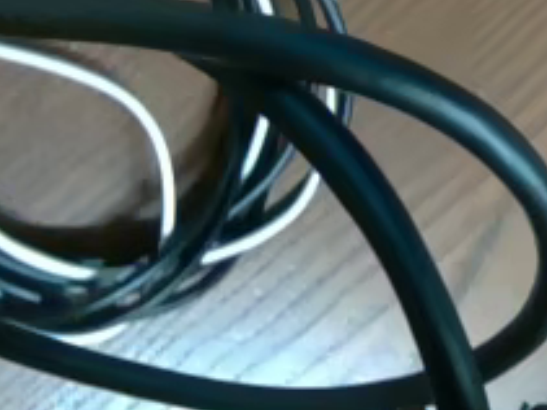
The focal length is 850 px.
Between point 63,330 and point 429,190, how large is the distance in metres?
0.118

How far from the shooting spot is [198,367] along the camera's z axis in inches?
10.30

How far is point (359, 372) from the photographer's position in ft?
0.913

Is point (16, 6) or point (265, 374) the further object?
point (265, 374)

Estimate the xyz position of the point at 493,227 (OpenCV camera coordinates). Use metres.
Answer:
(0.077, 0.008, 0.290)

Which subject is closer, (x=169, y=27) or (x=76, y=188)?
(x=169, y=27)

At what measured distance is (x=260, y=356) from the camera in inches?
10.53

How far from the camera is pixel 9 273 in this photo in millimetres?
233

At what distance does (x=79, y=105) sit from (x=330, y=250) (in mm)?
85

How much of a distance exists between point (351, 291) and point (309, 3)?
0.092 meters

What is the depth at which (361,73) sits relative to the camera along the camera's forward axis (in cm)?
7.7

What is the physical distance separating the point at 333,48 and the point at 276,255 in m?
0.192

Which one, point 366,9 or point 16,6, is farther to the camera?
point 366,9

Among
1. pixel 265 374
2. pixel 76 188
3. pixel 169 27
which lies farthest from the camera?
pixel 265 374

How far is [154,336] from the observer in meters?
0.257

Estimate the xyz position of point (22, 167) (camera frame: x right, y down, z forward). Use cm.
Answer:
(-6.4, -1.1, 24.3)

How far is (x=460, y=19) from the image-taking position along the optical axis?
0.917 ft

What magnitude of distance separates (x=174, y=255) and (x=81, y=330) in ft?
0.099

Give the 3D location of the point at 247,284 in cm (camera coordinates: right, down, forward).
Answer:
(-0.6, 2.3, 26.5)

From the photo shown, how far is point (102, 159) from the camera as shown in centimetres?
24.9

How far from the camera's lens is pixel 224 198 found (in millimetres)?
245

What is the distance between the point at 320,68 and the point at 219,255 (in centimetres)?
17.1

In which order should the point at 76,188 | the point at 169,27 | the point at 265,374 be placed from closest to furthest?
the point at 169,27
the point at 76,188
the point at 265,374
